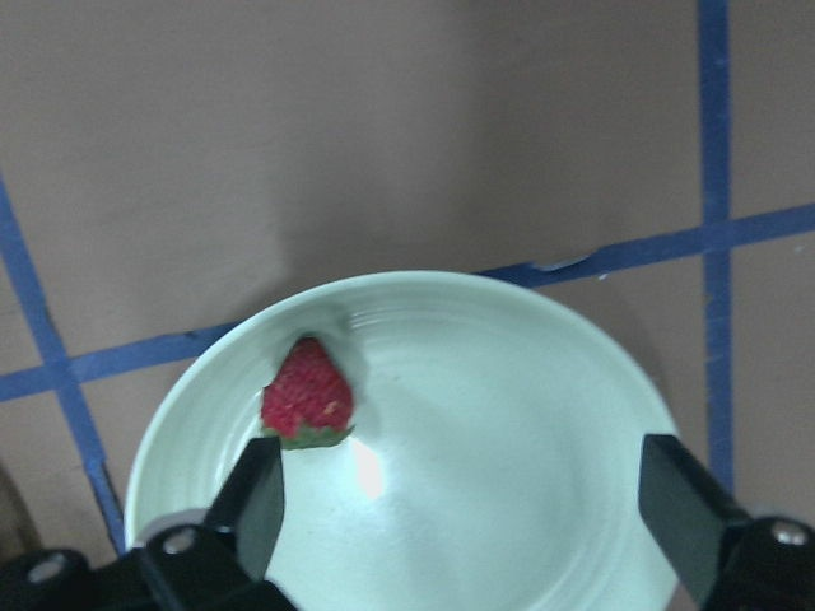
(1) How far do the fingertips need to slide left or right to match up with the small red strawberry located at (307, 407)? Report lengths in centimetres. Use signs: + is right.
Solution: -4.7
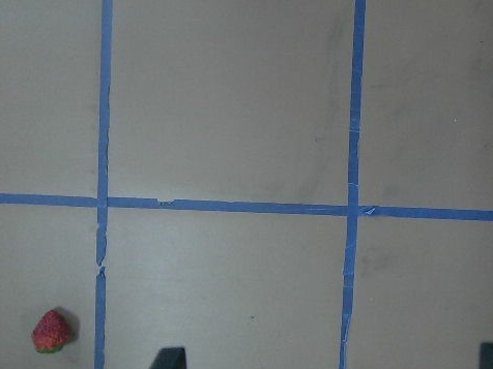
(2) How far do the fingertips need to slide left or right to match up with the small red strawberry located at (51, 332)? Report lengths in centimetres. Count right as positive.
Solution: -24.8
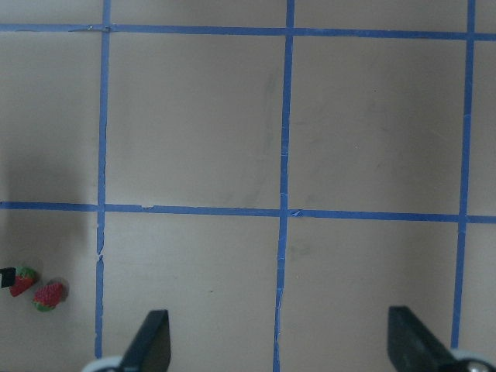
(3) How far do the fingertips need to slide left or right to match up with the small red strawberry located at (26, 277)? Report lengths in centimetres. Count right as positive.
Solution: -30.6
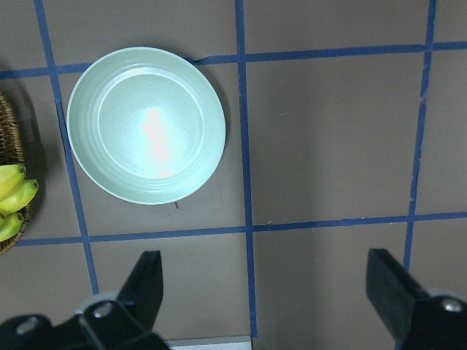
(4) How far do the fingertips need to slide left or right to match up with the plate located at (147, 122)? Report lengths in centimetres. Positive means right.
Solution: -13.8
